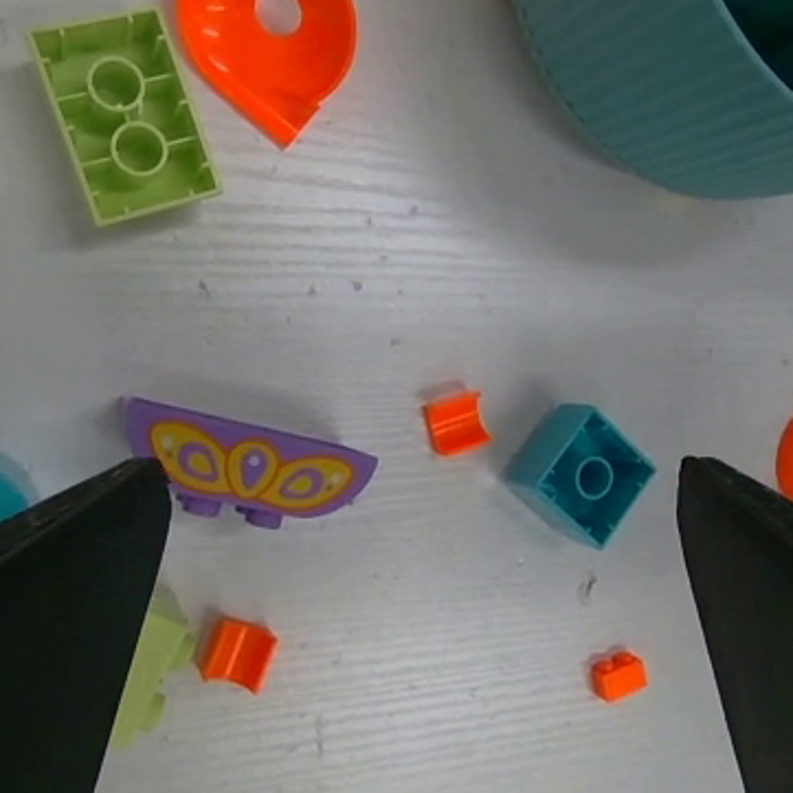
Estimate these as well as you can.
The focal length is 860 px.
Looking at this wrist camera image, in which direction, left or right, would the orange disc have to be shifted to sit in line with the gripper? Right.
What direction should the gripper shift laterally to get closer to the lime green brick seen at (x=108, y=73)? Left.
Can you tell me whether moving the gripper 7.2 centimetres forward would leave its fingertips short of the orange disc? (Y/N) Y.
If the gripper were moved 23 centimetres forward, would its fingertips stop short of the lime green brick seen at (x=108, y=73)? (Y/N) N.
